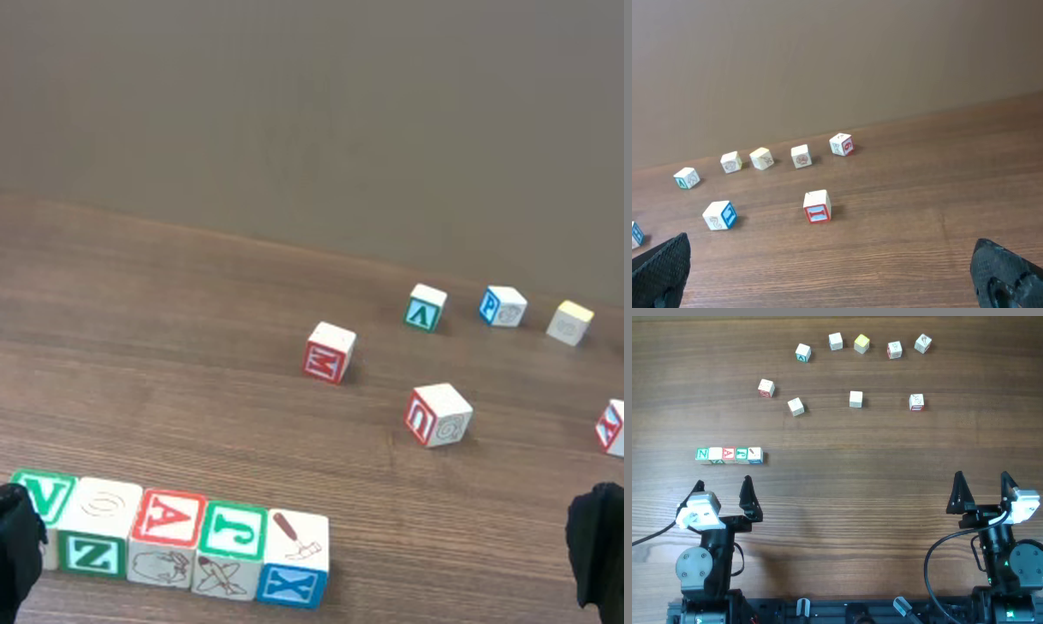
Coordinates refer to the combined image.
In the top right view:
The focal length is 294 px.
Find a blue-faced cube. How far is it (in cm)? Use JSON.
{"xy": [718, 215], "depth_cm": 40.7}
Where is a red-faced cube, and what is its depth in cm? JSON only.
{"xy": [817, 207], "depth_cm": 37.8}
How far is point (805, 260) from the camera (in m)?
0.334
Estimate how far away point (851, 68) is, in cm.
57.0
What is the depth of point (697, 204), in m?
0.505
